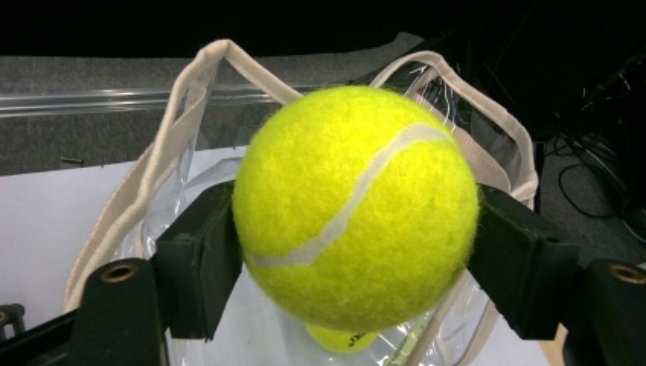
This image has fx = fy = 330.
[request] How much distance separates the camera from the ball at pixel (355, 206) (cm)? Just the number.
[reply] 6.7
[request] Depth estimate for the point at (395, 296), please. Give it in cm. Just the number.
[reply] 7.3
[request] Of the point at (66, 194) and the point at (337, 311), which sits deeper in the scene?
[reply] point at (66, 194)
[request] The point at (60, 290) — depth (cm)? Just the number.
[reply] 26.2
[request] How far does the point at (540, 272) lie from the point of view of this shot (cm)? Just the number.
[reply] 6.8
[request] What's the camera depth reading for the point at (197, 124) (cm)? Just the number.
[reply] 19.2
